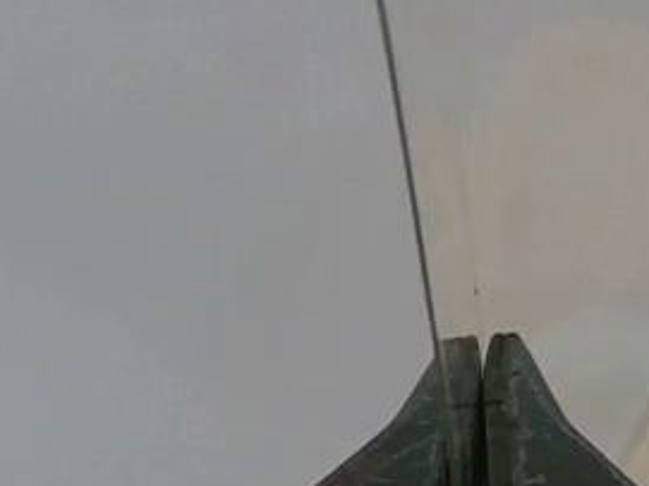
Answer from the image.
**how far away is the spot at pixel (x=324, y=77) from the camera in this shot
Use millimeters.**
Roughly 480 millimeters

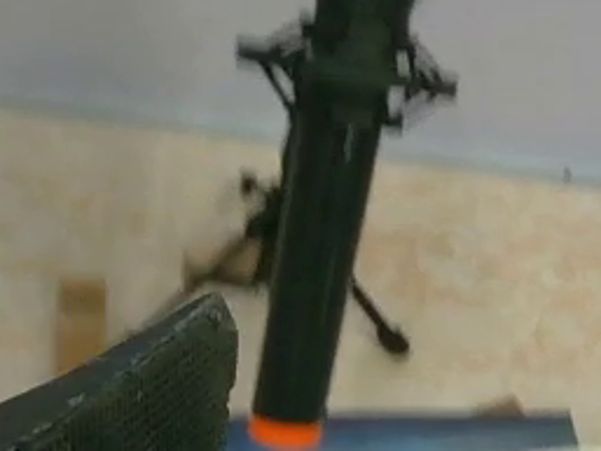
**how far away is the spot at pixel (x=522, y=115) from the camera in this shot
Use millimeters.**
Roughly 778 millimeters

